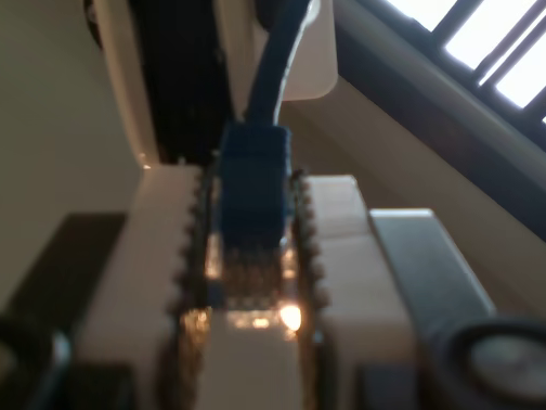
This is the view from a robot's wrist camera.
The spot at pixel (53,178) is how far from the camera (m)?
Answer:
2.5m.
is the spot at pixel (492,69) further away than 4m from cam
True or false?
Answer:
False.
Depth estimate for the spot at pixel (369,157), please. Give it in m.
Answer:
2.9m.
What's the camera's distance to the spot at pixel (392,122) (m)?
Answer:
2.8m.
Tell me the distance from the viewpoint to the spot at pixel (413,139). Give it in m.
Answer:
2.8m.
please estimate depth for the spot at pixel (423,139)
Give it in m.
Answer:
2.7m.
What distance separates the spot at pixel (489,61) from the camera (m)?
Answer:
2.6m.
